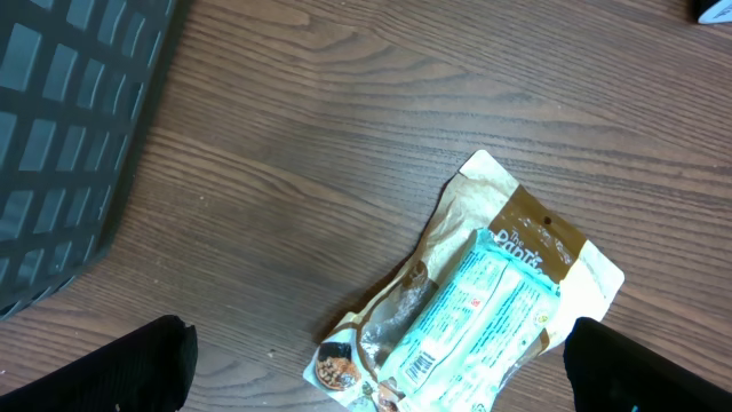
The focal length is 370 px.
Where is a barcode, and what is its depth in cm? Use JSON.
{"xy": [420, 366], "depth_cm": 25.5}
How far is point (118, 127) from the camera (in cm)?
23.3
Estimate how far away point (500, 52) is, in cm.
29.4
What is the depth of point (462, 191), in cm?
28.8
